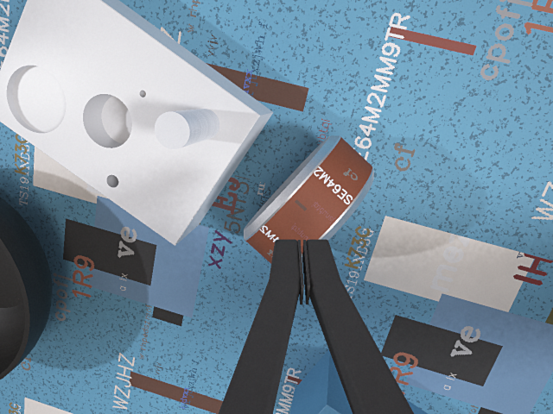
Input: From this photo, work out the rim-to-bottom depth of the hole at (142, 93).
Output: 5 millimeters
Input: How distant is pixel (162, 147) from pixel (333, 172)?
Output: 110 millimeters
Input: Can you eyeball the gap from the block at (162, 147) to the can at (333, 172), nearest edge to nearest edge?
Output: 31 millimeters
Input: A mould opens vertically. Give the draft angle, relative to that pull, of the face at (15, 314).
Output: 57 degrees
